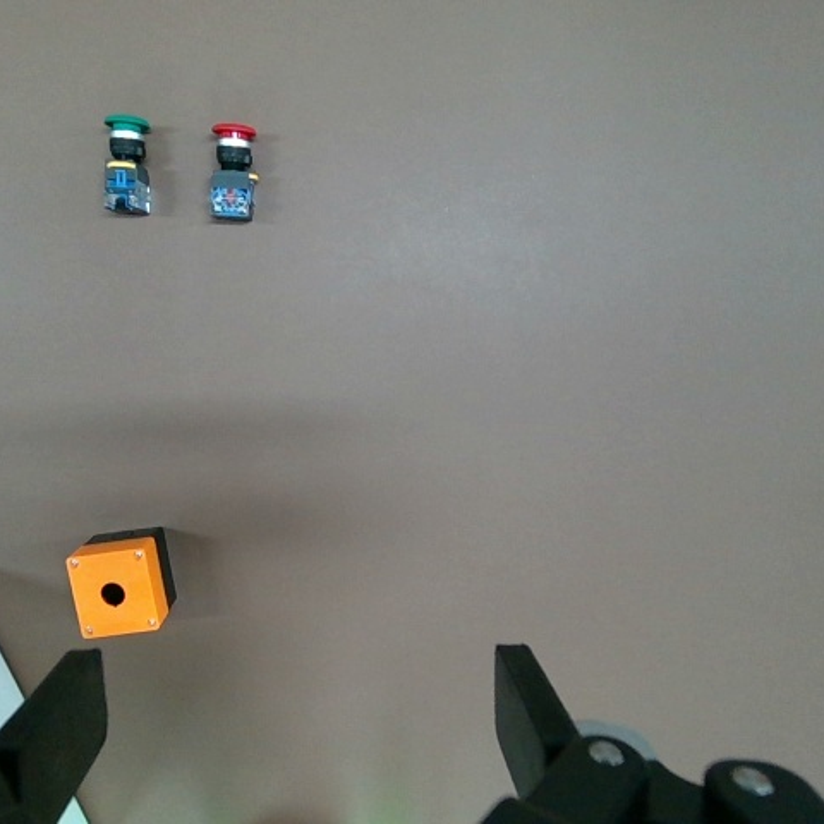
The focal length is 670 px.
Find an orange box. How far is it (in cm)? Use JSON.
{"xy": [121, 574], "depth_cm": 58.7}
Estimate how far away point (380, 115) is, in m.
0.587
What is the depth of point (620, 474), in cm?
63.4
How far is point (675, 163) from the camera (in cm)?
59.0
